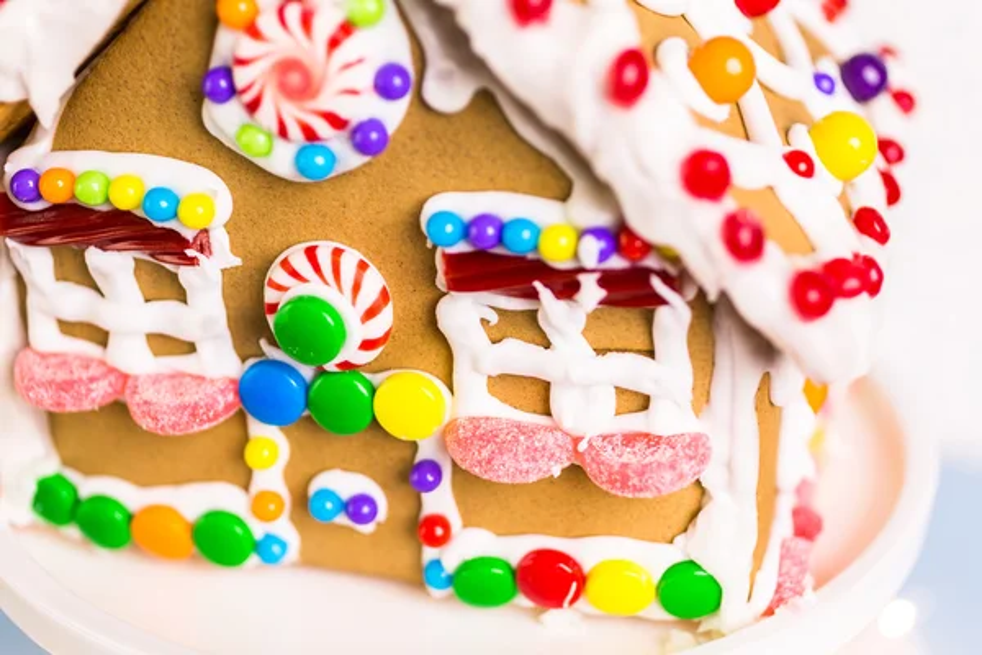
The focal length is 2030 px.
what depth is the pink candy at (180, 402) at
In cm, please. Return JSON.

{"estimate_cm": 40.1}

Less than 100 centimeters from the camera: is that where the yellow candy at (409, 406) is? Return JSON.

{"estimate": true}

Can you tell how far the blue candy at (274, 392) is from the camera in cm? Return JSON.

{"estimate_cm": 39.6}

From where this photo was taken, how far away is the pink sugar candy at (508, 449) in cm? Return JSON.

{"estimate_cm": 38.4}

